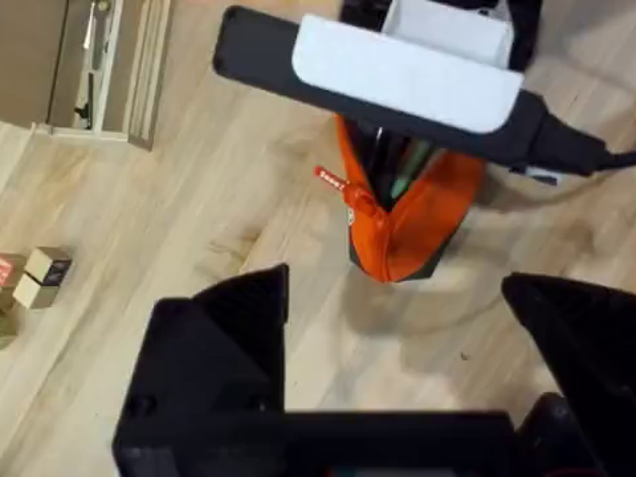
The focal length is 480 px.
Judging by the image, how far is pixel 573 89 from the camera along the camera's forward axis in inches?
16.91

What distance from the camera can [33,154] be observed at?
566 millimetres

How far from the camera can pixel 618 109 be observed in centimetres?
42.0

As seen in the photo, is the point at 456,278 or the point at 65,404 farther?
the point at 65,404

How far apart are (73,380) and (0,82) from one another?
324mm

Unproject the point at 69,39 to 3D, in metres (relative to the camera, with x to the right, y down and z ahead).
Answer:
(-0.277, -0.222, 0.524)

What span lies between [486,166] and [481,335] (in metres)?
0.150

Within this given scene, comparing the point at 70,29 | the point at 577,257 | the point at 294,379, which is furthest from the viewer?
the point at 70,29

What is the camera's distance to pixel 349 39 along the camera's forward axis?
20.5 cm

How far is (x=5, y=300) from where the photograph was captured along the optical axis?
0.542 meters

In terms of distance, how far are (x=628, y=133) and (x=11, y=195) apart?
651 mm

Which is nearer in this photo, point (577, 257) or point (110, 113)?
point (577, 257)

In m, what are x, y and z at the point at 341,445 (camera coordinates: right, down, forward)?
(0.005, 0.043, 0.100)

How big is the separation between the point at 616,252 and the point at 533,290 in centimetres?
28.0

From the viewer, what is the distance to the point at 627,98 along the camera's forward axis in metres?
0.420

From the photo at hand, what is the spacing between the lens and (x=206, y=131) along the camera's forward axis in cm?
51.1

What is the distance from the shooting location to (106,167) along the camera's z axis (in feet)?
1.765
